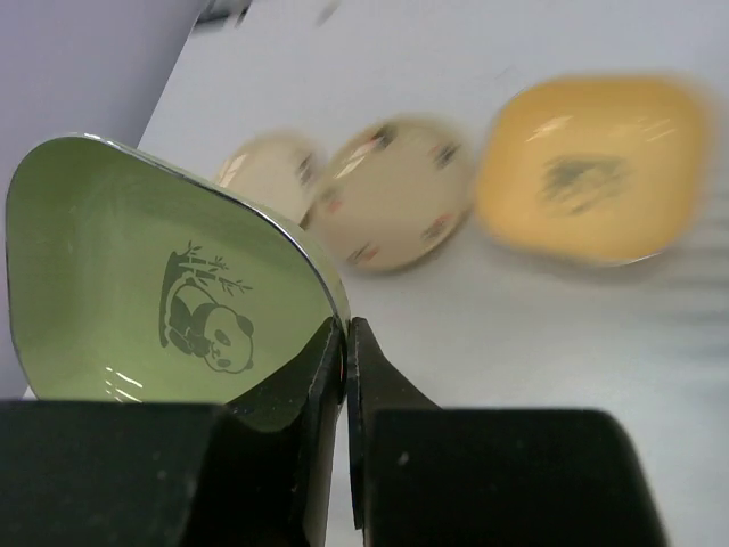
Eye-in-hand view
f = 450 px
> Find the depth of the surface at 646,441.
0.256 metres
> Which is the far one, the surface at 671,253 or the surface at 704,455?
The surface at 671,253
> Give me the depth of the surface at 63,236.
0.184 metres
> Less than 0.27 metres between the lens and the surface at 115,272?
Yep
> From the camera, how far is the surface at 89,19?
0.558 metres
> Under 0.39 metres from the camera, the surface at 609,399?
Yep
